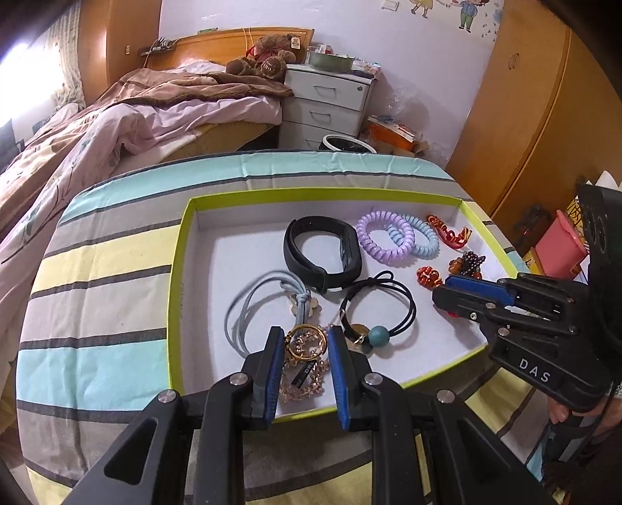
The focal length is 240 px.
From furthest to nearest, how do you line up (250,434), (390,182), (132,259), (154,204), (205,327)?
(390,182)
(154,204)
(132,259)
(205,327)
(250,434)

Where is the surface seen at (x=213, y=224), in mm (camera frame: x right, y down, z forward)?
(-76, -37, 176)

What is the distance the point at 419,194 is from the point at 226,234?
0.186 meters

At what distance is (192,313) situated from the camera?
133 mm

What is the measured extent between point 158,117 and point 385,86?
1228 mm

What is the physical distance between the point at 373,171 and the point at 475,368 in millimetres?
254

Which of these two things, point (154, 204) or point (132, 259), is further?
point (154, 204)

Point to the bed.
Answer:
(117, 117)

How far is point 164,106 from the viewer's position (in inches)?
20.78

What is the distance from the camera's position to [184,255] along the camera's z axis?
136 millimetres

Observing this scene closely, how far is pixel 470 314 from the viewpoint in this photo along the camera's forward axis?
0.420 feet

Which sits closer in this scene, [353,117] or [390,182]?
[390,182]

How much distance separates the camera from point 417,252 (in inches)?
7.67

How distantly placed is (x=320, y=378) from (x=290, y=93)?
1.169 meters

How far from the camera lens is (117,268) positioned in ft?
0.477

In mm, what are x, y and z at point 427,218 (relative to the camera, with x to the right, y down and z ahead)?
(128, -58, 231)

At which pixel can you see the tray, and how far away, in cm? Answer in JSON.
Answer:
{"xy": [183, 249], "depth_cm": 13.6}

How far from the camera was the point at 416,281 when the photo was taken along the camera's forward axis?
0.588 ft

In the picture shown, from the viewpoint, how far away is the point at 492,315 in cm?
10.8
